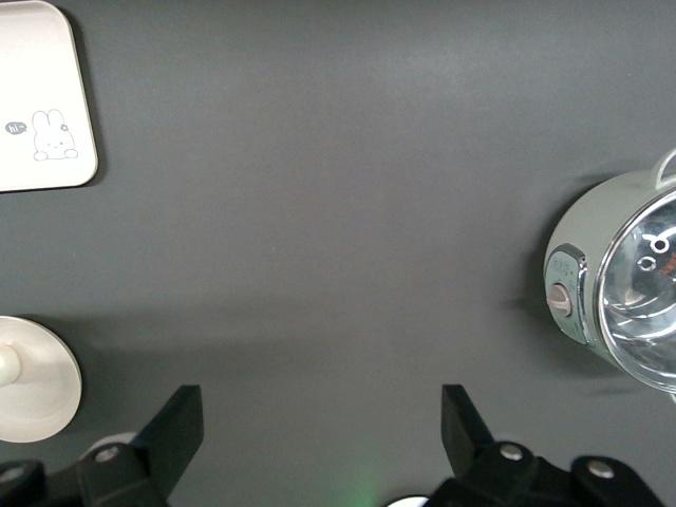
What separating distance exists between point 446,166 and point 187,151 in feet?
1.122

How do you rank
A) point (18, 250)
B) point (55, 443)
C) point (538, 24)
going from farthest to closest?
point (55, 443) > point (18, 250) > point (538, 24)

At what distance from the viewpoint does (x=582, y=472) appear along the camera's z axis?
96 millimetres

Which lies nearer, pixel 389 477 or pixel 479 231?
pixel 479 231

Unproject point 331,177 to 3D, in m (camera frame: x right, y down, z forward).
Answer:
(-0.013, -0.102, 0.543)

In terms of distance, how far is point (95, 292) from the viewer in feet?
1.908

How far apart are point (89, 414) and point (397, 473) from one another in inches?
19.17

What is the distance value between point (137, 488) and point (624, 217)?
0.490m

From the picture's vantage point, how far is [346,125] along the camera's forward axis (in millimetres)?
528

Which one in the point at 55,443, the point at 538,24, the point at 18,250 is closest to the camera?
the point at 538,24

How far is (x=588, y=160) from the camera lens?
20.96 inches

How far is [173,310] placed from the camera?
58.5 centimetres

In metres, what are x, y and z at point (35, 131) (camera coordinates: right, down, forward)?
(-0.401, -0.162, 0.532)

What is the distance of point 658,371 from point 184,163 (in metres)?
0.624

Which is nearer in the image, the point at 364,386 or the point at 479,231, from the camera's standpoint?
the point at 479,231

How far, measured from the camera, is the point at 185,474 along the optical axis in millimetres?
644

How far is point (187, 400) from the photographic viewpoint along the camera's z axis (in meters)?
0.139

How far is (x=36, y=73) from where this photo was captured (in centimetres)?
51.6

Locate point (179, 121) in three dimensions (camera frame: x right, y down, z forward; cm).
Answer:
(-21.1, -17.4, 53.0)

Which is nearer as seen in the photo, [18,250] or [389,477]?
[18,250]

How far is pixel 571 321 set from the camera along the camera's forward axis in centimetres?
47.8

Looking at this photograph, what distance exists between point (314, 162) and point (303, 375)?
0.308 m

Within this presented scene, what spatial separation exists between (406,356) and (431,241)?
173mm
